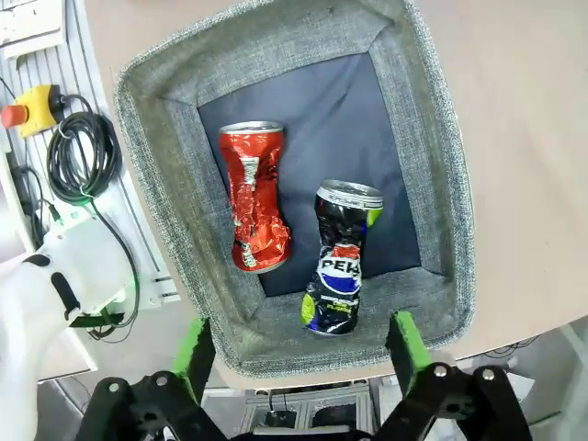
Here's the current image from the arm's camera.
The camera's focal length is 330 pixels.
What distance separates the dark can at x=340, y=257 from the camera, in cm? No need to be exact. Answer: 27 cm.
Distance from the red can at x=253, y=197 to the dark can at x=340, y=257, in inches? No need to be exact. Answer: 3 in.
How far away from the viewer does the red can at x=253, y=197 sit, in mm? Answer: 263 mm.
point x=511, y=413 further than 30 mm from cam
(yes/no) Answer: Yes.
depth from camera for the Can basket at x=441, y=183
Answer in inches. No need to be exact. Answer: 10 in.
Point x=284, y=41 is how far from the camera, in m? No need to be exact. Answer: 0.25 m.
